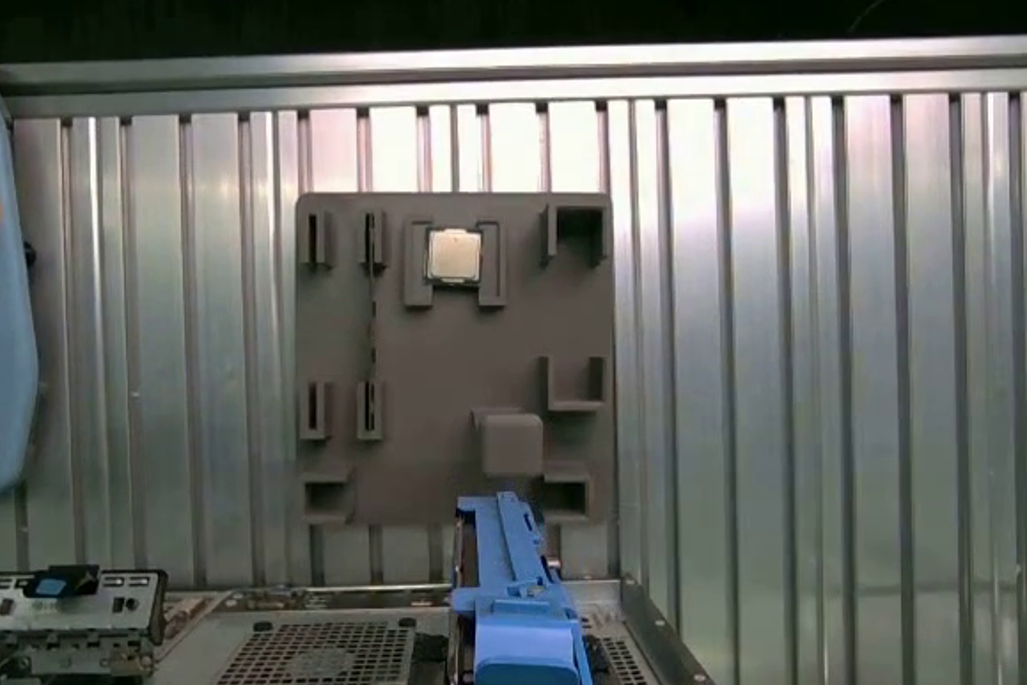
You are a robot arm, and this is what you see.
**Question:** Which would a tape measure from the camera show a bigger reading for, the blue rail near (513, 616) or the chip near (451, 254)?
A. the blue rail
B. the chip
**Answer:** B. the chip

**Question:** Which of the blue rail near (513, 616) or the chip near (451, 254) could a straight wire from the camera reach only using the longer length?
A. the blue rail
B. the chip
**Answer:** B. the chip

